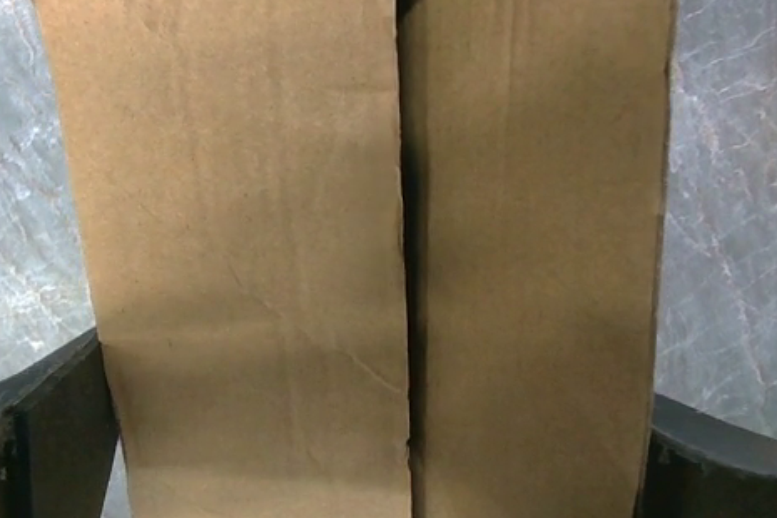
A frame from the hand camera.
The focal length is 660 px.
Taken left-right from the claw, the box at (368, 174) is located one centimetre right.
